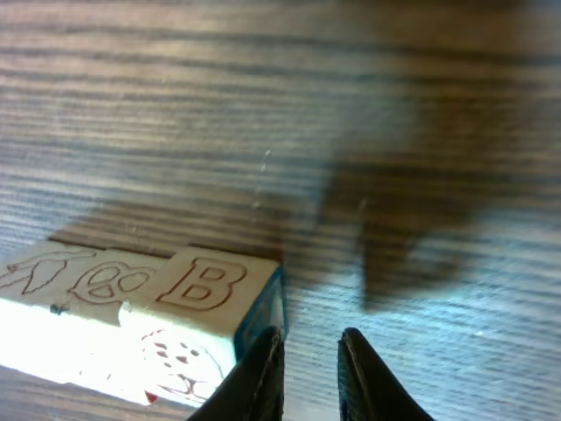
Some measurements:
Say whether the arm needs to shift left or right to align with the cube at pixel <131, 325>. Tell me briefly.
Horizontally, the cube at pixel <131, 325> is offset from the gripper to the left.

